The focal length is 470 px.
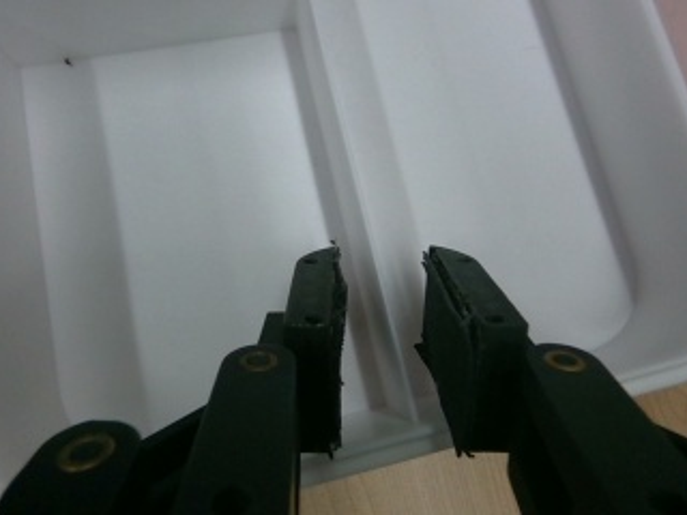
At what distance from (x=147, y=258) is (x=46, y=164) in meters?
0.053

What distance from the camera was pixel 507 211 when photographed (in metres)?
0.184

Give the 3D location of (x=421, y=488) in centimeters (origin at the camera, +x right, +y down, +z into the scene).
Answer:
(3.5, 10.3, 20.7)

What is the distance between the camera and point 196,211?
0.176 meters

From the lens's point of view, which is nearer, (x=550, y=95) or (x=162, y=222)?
(x=162, y=222)

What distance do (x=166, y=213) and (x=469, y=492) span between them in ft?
0.577

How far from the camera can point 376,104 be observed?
18.9 cm

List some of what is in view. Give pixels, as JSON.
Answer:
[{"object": "divider wall", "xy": [340, 140]}]

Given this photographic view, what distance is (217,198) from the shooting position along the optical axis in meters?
0.178

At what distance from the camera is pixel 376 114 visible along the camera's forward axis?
0.188 metres

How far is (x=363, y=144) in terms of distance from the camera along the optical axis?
183mm

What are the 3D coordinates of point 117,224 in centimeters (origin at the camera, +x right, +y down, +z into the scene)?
(-8.4, -1.2, 17.2)

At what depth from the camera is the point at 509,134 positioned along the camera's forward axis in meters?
0.192

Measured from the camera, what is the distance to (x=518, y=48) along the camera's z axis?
0.199 m

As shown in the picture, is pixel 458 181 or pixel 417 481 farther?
pixel 417 481

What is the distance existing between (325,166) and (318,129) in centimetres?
1.6

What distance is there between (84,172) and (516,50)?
0.597 feet
